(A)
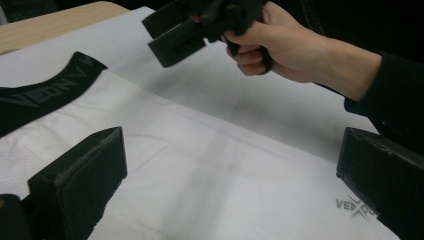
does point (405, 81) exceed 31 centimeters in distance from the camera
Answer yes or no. No.
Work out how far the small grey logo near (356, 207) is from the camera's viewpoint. 23.3 centimeters.
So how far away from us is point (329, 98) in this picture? 37.6 centimeters.
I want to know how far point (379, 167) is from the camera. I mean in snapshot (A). 7.1 centimeters.
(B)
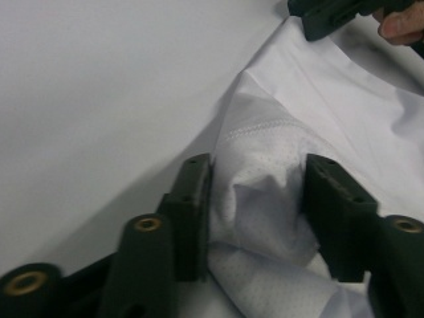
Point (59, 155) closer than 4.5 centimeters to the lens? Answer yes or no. No.
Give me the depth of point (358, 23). 30.4 centimeters.
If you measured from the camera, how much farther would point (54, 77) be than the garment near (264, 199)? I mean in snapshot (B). 3.3 centimeters.
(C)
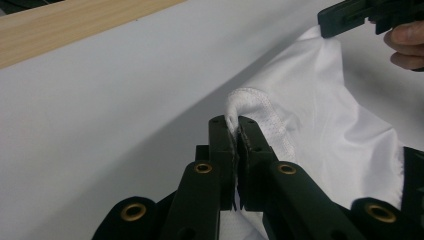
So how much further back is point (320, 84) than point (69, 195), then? 6.8 centimeters.
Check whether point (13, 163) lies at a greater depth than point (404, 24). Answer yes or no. No.
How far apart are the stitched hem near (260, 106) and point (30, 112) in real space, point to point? 17.7 centimeters.
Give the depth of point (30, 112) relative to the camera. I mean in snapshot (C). 16.9 centimeters.
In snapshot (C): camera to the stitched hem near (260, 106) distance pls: 15.2 centimeters.
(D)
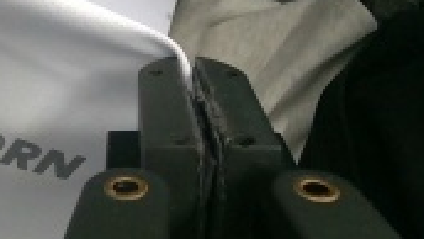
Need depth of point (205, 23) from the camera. 37.1 centimeters.
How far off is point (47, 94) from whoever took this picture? 15.0 centimeters.
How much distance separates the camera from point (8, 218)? 15.6 centimeters.
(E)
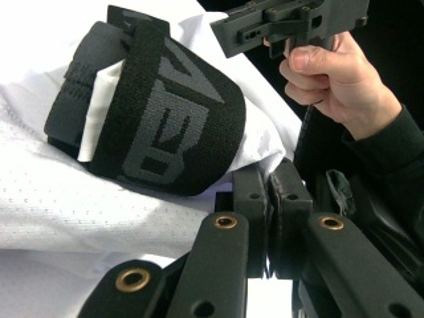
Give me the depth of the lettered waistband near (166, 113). 8.5 centimeters.
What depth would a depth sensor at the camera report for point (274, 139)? 11.4 centimeters.
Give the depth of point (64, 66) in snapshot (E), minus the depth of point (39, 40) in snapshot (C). -4.9 centimeters.
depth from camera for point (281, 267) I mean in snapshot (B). 9.4 centimeters.
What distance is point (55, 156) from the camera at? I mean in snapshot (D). 15.4 centimeters.
